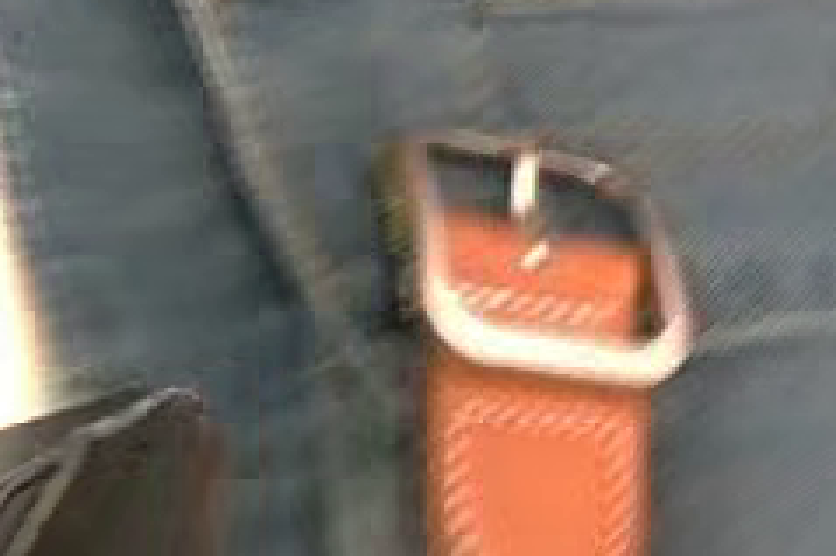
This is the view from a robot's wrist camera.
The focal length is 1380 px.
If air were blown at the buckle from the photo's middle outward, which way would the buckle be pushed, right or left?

Right.

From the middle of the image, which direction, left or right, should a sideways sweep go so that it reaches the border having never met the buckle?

Left.

